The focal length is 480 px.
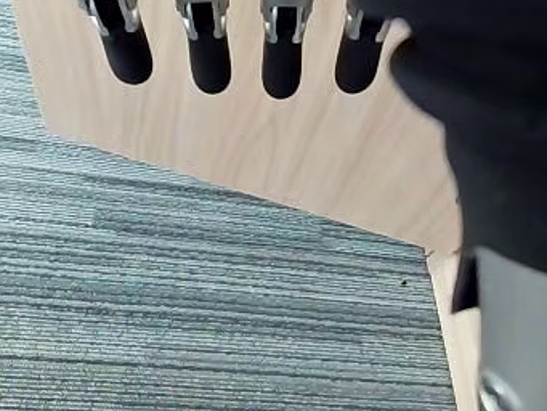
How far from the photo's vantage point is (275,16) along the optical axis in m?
0.143

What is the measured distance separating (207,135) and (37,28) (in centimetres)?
15.7

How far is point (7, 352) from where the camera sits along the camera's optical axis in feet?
1.375

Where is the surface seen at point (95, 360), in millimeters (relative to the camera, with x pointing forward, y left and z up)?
(430, 155, -134)

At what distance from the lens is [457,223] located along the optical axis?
455 mm

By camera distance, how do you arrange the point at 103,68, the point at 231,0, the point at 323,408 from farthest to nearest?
the point at 323,408, the point at 103,68, the point at 231,0

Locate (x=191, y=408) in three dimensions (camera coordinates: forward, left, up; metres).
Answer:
(0.427, 0.070, -0.173)

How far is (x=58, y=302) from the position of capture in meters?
0.448

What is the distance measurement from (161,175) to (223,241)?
0.106 metres

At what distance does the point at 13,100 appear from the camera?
0.556 meters

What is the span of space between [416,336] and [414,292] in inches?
1.81

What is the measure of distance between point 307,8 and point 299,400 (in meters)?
0.384

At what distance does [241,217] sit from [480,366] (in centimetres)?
46.8

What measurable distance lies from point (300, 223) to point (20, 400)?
0.307 meters

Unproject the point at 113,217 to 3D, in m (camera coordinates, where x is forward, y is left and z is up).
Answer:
(0.503, 0.167, -0.012)

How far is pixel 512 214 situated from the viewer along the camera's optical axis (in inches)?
1.95

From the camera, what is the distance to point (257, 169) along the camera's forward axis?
0.451 metres

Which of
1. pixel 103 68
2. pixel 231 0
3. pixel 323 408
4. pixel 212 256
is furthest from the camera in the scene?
pixel 212 256

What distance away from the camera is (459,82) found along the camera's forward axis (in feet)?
0.156

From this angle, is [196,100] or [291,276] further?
[291,276]

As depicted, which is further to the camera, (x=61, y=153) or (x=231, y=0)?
(x=61, y=153)

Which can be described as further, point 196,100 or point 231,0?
point 196,100

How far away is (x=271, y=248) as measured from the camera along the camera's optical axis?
1.711ft
